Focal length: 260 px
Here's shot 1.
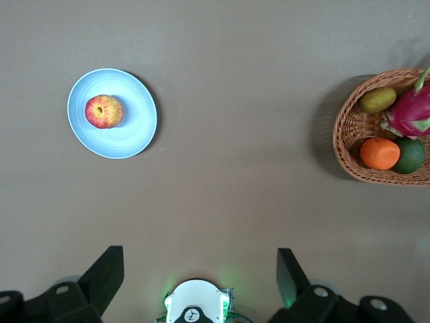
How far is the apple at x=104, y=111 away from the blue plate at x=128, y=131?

Close to 8.1 centimeters.

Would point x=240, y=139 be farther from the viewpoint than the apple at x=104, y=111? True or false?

true

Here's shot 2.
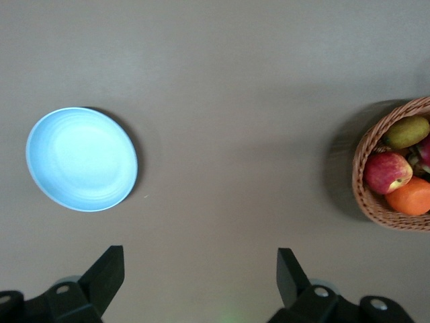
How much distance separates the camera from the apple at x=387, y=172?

Looks like 42.5 centimeters.

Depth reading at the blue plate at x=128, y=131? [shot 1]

Looks like 60.3 centimeters.

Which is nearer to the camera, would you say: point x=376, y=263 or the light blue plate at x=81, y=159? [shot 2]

I'd say the light blue plate at x=81, y=159.

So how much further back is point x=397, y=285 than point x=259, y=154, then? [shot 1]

Looks like 12.4 centimeters.

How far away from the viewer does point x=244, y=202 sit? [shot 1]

It's about 67.0 centimeters away.

